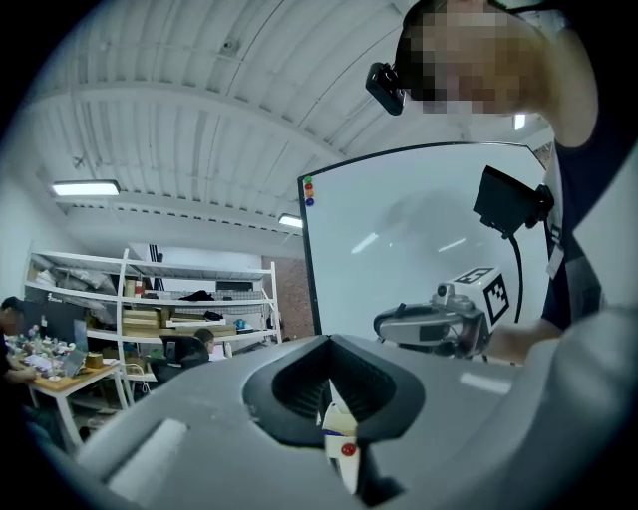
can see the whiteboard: YES
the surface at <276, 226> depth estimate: 248.7 cm
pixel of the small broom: no small broom in this image
